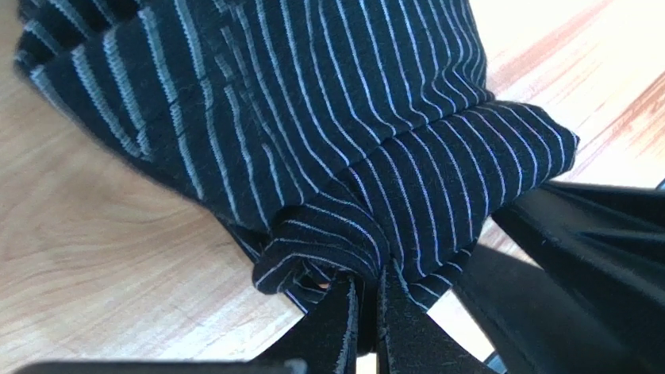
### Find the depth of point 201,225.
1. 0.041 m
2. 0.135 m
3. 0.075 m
2

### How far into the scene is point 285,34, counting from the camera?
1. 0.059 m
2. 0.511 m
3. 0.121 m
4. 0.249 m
3

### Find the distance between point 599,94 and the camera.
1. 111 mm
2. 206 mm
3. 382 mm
2

